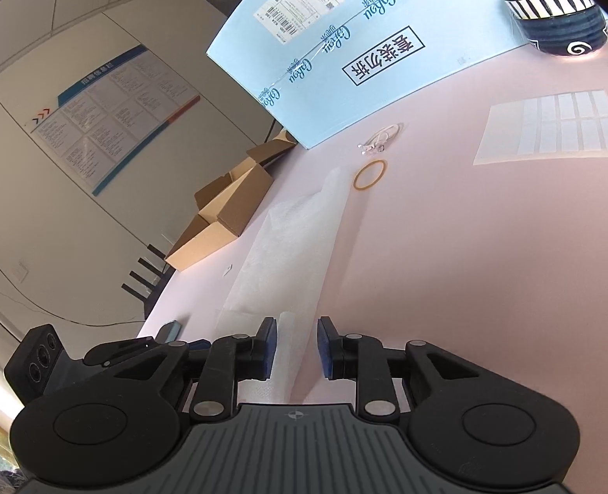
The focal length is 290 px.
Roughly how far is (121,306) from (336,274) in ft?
5.195

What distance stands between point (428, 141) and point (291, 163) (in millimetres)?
357

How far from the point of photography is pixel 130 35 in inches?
63.28

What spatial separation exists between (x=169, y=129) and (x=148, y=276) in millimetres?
1054

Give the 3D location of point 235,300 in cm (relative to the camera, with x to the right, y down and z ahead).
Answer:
(-7.6, 5.9, 31.7)

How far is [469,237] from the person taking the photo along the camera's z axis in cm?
14.6

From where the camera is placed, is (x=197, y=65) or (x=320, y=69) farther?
(x=197, y=65)

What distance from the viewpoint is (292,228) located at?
0.336m

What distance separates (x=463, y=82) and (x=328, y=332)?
13.11 inches

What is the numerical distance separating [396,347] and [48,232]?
5.831 ft

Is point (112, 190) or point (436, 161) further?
point (112, 190)

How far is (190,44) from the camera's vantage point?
1982 millimetres

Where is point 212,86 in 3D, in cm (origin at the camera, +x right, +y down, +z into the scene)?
(-74.2, -133.9, 207.2)

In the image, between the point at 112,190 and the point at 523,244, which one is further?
the point at 112,190

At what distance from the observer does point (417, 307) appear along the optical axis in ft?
0.472

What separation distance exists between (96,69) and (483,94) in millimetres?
2353

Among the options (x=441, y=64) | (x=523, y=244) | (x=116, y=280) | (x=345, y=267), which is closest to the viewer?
(x=523, y=244)

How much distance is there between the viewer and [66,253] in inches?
47.49

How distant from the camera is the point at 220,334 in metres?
0.286

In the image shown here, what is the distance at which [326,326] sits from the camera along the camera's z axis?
0.387 ft

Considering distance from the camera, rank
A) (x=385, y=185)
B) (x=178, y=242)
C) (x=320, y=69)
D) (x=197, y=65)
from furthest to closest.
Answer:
(x=197, y=65) → (x=178, y=242) → (x=320, y=69) → (x=385, y=185)

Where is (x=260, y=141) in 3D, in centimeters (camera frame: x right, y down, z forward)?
(-35.8, -88.0, 230.1)

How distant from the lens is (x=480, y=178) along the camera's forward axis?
0.165 m
